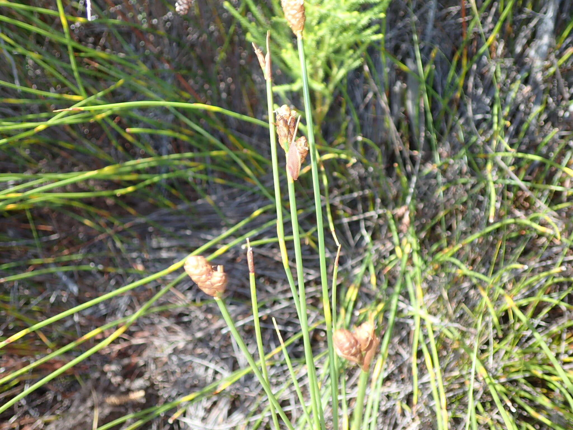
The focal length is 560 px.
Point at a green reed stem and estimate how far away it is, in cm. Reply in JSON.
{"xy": [278, 197], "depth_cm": 26.5}
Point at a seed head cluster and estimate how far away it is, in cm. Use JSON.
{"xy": [357, 344], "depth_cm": 22.6}
